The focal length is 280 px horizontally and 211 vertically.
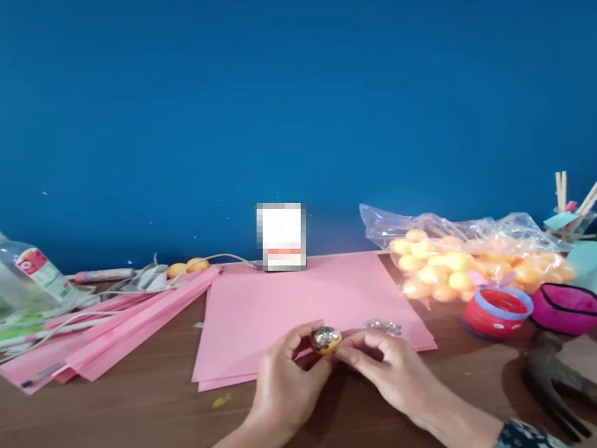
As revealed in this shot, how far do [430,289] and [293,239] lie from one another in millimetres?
246

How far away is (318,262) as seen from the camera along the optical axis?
1.766ft

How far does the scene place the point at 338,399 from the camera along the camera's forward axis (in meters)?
0.304

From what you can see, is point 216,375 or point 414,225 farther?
point 414,225

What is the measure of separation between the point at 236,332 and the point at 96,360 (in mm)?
161

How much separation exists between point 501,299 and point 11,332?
27.04 inches

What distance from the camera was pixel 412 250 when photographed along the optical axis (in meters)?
0.466

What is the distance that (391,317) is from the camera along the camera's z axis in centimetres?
40.2

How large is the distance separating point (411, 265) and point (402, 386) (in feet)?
0.870

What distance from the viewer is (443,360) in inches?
13.41

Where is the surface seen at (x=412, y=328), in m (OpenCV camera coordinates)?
(0.160, 0.193, 0.382)

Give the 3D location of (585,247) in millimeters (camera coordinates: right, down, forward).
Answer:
(555, 61, 506)

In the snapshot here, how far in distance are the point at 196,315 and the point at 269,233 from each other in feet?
0.644

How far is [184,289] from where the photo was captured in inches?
17.33

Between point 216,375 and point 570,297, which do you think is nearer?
point 216,375

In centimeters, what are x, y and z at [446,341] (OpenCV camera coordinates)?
(19.9, 20.9, 36.4)

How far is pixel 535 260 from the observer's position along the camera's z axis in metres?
0.416

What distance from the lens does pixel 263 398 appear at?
0.269 meters

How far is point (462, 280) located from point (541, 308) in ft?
0.333

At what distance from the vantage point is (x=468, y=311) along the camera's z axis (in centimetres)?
37.3
